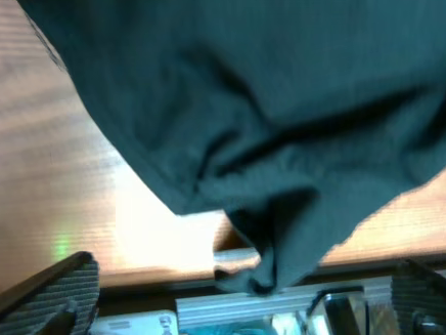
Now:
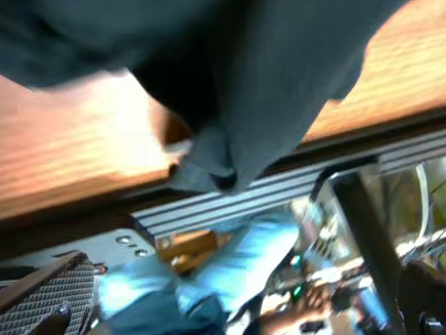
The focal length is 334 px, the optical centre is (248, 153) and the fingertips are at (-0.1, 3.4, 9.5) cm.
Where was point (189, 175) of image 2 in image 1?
[237, 278]
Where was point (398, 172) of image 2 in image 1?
[378, 301]
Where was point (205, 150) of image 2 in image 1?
[259, 264]
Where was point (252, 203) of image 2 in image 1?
[264, 308]
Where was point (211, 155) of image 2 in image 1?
[262, 268]
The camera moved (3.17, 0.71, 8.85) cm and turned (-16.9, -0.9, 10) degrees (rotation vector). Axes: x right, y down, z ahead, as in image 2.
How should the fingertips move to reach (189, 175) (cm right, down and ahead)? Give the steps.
Match in image 1: (237, 278)
Lens distortion: small
With the camera's turn undone = (237, 278) rotated by (16.9, 0.9, -10) degrees = (255, 174)
Disparity in x = 255 - 189 = 66 px
Pixels from centre = 255 - 248 = 7 px
Depth = (focal length * move right - pixels from centre * move ahead) / disparity = (334 * 3.17 - 7 * 8.85) / 66 = (1058.78 - 61.95) / 66 = 996.83 / 66 = 15.1 cm
Right of the camera = (x - centre x) * depth / focal length = (189 - 248) * 15.1 / 334 = -2.7 cm
Down from the camera = (y - centre y) * depth / focal length = (175 - 153) * 15.1 / 334 = 1.0 cm
From the fingertips = (right, down, depth) - fingertips = (-2.7, 1.0, 15.1) - (-0.1, 3.4, 9.5) = (-2.6, -2.4, 5.6) cm
Would closing now pinch that exact spot? no
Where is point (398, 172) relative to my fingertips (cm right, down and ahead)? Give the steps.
Match in image 1: (378, 301)
Lens distortion: small
With the camera's turn undone = (378, 301) rotated by (16.9, 0.9, -10) degrees = (389, 172)
Disparity in x = 389 - 398 = -9 px, too small to triangulate
Depth ~ 27.5 cm
Right of the camera ~ 12.5 cm
Down from the camera ~ 1.6 cm
From the fingertips = (right, down, depth) - fingertips = (12.5, 1.6, 27.5) - (-0.1, 3.4, 9.5) = (12.6, -1.8, 18.0) cm
Would closing now pinch that exact spot? no
